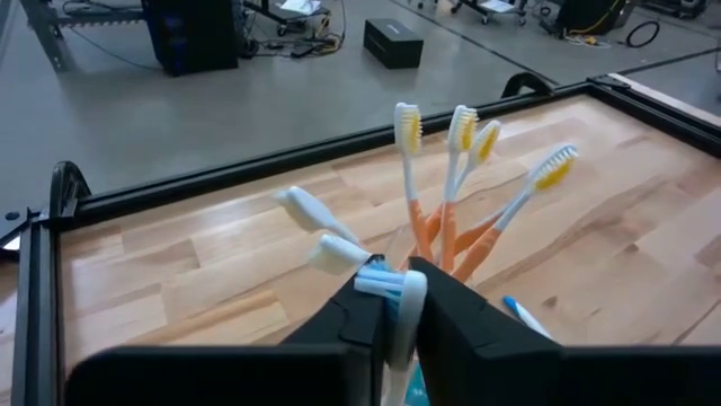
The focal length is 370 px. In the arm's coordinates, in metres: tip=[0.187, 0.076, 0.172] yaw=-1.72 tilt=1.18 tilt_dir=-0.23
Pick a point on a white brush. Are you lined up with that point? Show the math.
White brush: at (306, 209)
Spot straight below the gripper: below the picture
Error right in the picture ≈ -0.031 m
Error up in the picture ≈ 0.064 m
Picture right, in the arm's axes = (cos(yaw), sin(yaw)) = (cos(-1.72), sin(-1.72)) = (-0.149, -0.989)
Picture up, in the arm's axes = (-sin(yaw), cos(yaw)) = (0.989, -0.149)
Move = error right × picture right + error up × picture up = -0.031 × (-0.149, -0.989) + 0.064 × (0.989, -0.149) = (0.068, 0.021) m
New position = tip + move = (0.187, 0.076) + (0.068, 0.021) = (0.255, 0.097) m
Length of the move = √(0.068² + 0.021²) = 0.071 m
Lined up (within 0.02 m)? 0.071 ≥ 0.02, so no
